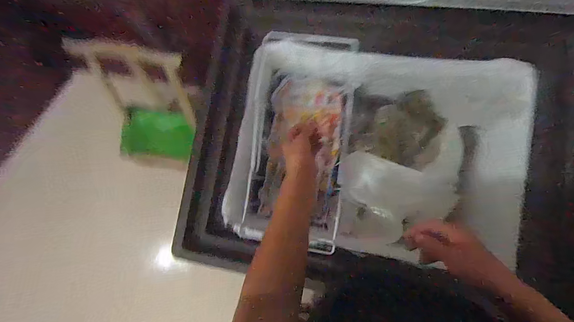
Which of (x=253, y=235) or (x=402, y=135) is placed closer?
(x=253, y=235)

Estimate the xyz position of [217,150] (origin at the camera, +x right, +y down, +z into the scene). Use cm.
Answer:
(-13.9, -2.1, 53.9)

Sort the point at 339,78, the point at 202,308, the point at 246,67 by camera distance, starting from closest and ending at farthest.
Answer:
the point at 202,308
the point at 246,67
the point at 339,78

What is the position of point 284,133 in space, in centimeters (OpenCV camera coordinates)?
(-0.8, -7.1, 70.5)

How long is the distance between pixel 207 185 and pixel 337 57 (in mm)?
413

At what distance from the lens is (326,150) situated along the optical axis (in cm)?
70.4

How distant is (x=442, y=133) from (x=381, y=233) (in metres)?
0.285

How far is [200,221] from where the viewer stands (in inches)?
20.23

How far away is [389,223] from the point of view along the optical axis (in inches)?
21.21

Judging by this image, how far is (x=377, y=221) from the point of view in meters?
0.535

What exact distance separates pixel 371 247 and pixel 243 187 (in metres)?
0.282

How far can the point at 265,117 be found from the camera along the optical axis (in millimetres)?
620

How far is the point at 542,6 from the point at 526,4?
21 millimetres

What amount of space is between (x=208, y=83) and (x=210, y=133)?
96 mm

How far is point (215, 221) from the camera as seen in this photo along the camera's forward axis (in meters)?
0.536

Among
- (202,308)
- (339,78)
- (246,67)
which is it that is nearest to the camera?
(202,308)

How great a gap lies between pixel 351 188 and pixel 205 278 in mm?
332

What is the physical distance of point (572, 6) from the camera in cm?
38.7

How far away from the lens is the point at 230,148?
21.74 inches

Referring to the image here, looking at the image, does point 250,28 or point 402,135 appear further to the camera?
point 402,135

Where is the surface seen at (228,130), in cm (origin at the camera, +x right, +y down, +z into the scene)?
(-12.0, -6.3, 55.0)

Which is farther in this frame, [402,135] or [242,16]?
[402,135]

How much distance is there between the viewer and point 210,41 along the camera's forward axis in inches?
19.63
